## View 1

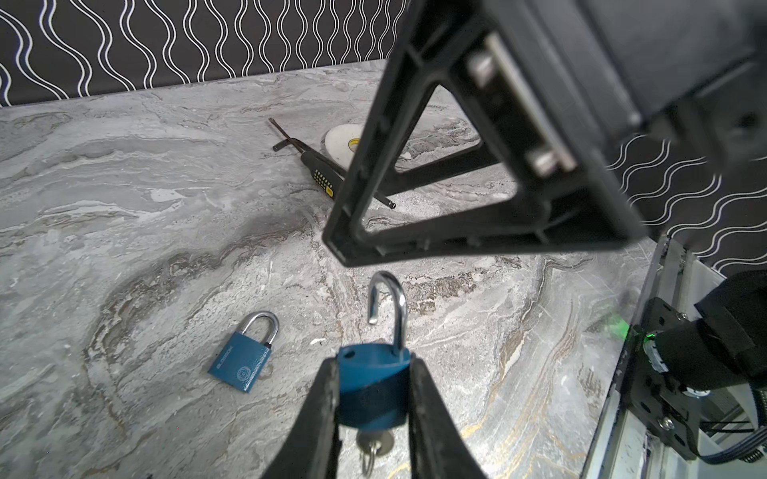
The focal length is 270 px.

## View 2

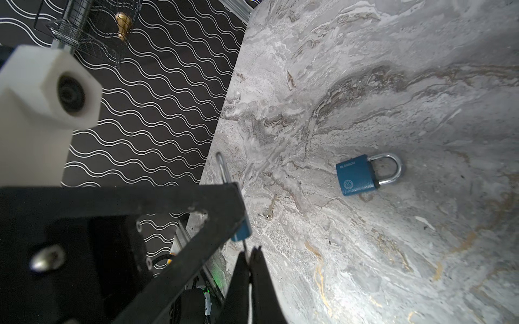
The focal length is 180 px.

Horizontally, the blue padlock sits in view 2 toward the right.
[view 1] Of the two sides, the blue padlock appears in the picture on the left.
